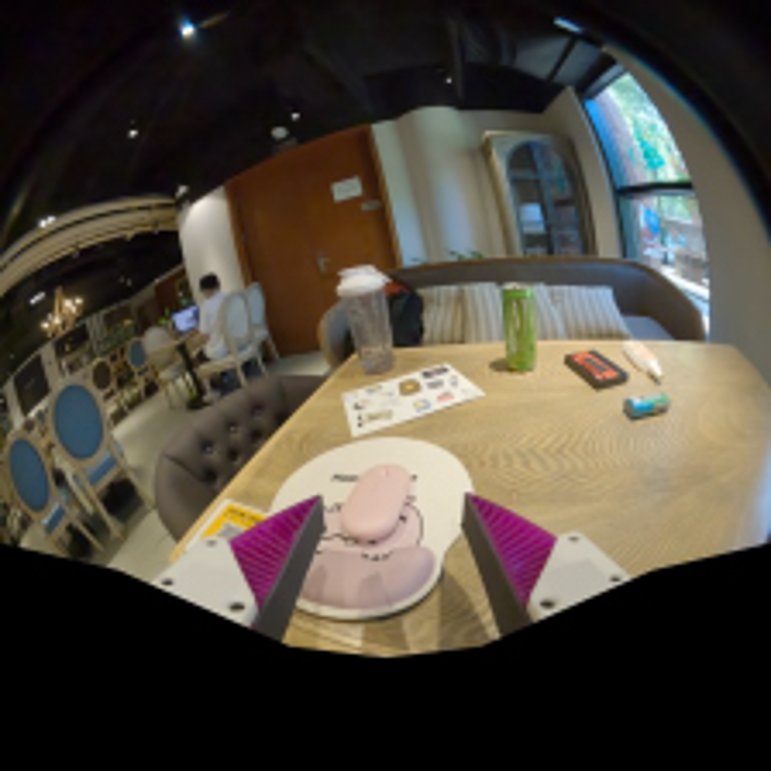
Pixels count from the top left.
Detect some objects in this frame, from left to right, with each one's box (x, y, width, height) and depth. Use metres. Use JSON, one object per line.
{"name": "blue upholstered chair", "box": [124, 337, 31, 59], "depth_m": 3.083}
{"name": "yellow card", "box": [189, 499, 76, 48], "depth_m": 0.315}
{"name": "blue upholstered chair", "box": [200, 293, 58, 93], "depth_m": 2.504}
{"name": "blue upholstered chair", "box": [244, 282, 35, 90], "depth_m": 2.995}
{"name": "white mouse pad", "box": [272, 437, 200, 183], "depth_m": 0.213}
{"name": "clear plastic bottle", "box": [337, 265, 55, 110], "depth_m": 0.545}
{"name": "pink computer mouse", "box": [341, 465, 69, 75], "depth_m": 0.288}
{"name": "white sticker sheet", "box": [341, 365, 144, 72], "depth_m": 0.514}
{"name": "black backpack", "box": [389, 282, 34, 66], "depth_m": 1.481}
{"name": "striped cushion", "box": [416, 286, 49, 58], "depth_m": 1.413}
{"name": "striped cushion", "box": [461, 282, 42, 62], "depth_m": 1.263}
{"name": "green can", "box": [503, 286, 34, 86], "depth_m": 0.452}
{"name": "striped cushion", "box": [520, 282, 48, 59], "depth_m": 1.127}
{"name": "striped cushion", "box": [551, 286, 82, 55], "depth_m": 1.067}
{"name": "black red box", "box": [564, 351, 66, 38], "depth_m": 0.408}

